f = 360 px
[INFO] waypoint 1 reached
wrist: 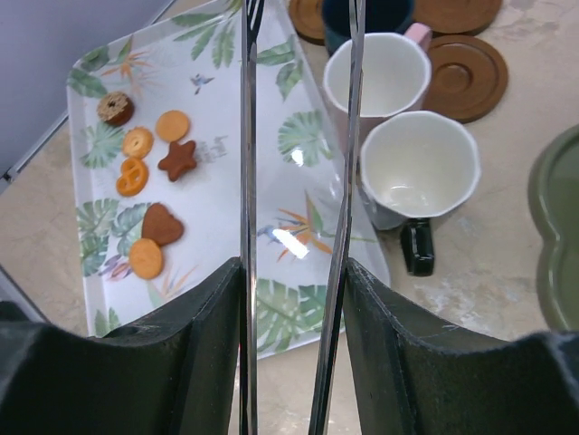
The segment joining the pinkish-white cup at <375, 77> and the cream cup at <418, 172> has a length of 95 millimeters.
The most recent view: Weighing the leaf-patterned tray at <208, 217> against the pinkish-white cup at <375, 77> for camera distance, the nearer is the pinkish-white cup.
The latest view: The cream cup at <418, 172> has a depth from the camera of 285 millimeters.
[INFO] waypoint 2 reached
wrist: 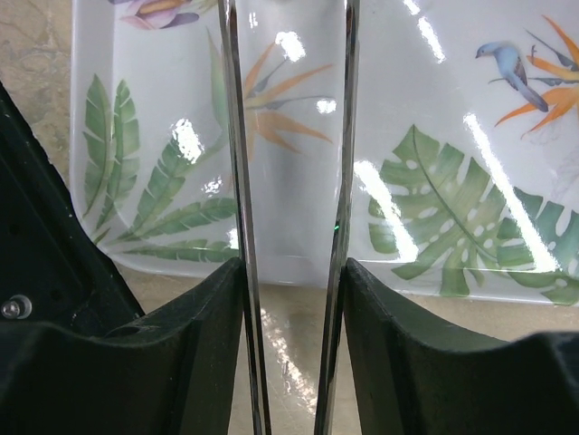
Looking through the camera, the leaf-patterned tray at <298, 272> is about 182 millimeters away.
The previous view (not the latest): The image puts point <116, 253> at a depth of 396 millimeters.
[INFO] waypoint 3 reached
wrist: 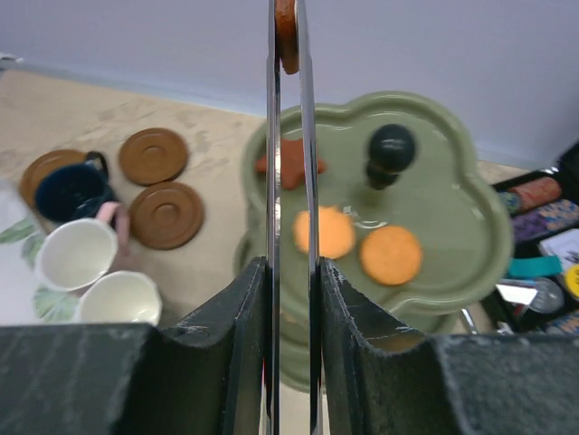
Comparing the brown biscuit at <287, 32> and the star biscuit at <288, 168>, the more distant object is the star biscuit.
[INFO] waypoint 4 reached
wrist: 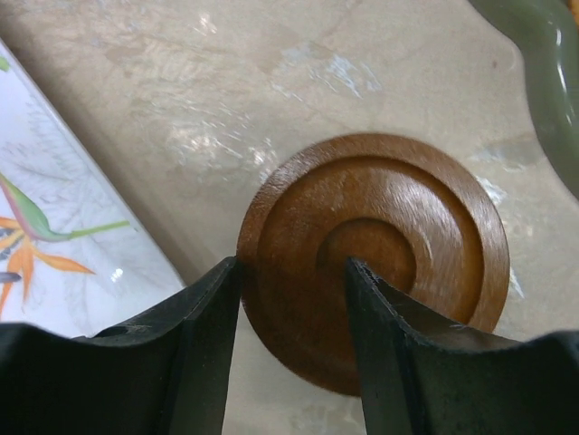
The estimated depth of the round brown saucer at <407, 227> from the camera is 146 millimeters.
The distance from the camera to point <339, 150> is 144 millimeters.
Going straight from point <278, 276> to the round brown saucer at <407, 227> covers 58 millimeters.
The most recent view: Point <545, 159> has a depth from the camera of 143 millimeters.
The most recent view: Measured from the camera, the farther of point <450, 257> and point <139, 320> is point <450, 257>.
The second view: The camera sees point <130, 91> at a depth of 182 millimeters.
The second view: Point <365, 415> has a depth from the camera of 102 millimeters.
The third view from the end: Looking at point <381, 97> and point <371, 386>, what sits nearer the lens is point <371, 386>.
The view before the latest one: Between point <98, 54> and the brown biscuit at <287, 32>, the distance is 641 millimeters.
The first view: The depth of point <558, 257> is 311 millimeters.
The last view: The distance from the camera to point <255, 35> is 156 millimeters.
